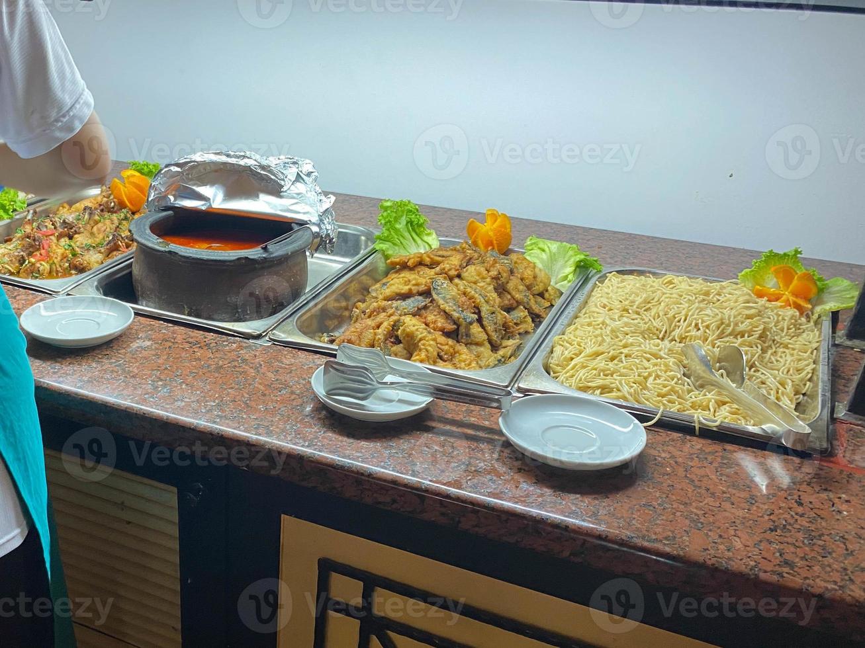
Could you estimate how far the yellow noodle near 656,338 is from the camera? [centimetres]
125.5 cm
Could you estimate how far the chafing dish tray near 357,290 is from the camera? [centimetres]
139.4 cm
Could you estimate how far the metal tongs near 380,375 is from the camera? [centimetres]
106.9 cm
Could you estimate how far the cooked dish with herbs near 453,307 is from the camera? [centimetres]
126.4 cm
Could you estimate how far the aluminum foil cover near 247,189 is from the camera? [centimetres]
139.5 cm
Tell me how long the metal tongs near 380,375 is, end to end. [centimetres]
19.2 cm
